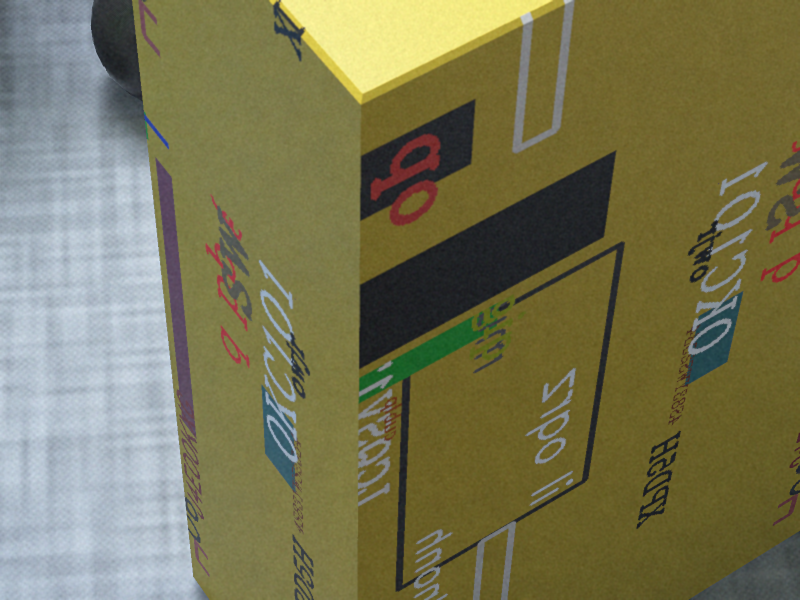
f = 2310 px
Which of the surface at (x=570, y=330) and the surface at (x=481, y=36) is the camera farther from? the surface at (x=570, y=330)
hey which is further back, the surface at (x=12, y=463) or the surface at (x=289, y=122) the surface at (x=12, y=463)
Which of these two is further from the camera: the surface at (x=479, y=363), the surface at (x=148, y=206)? the surface at (x=148, y=206)
